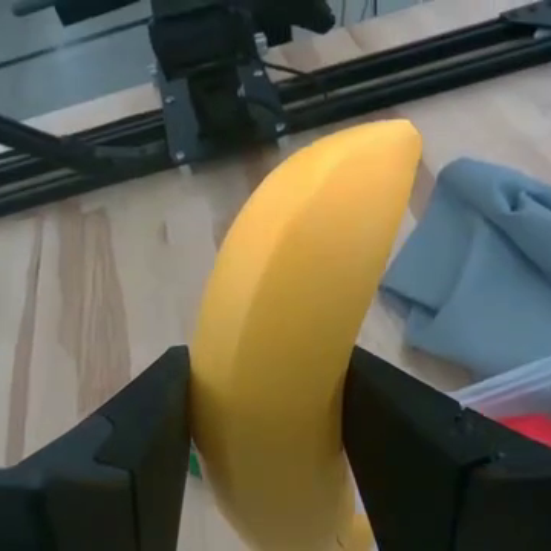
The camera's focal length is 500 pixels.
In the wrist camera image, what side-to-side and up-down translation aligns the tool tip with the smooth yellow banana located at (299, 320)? Needs 0.004 meters to the right and 0.019 meters up to point at the smooth yellow banana located at (299, 320).
